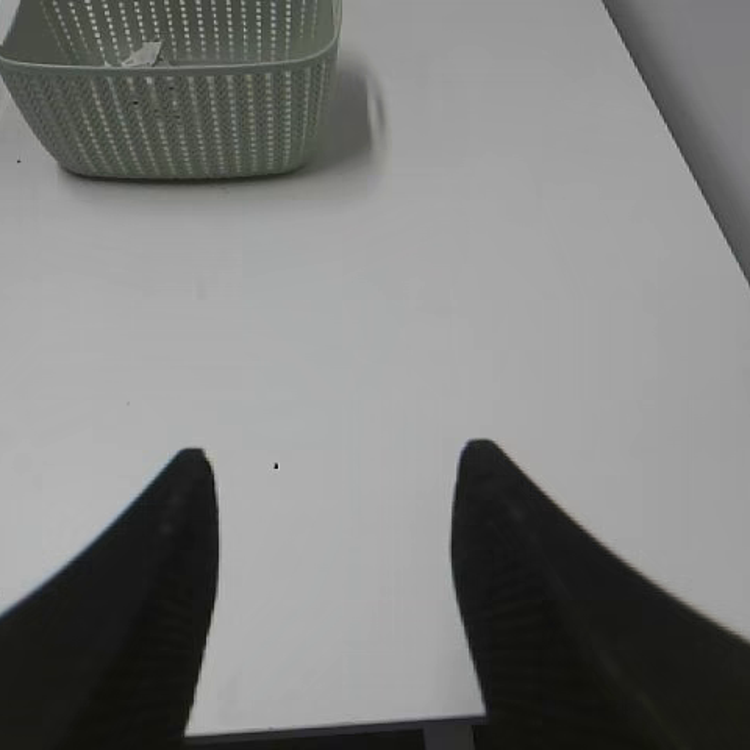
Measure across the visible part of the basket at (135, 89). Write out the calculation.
True span ≈ 18.3 cm
Edge pixels: (10, 89), (330, 89)
Span in pixels = 330 - 10 = 320 px
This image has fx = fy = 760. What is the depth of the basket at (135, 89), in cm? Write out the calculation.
Distance = focal length * true span / span in pixels = 760 * 18.3 / 320 = 43.5 cm
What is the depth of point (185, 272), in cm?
44.8
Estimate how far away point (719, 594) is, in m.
0.33
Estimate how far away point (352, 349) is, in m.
0.41
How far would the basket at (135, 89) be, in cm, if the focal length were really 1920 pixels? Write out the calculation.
Distance = focal length * true span / span in pixels = 1920 * 18.3 / 320 = 109.8 cm
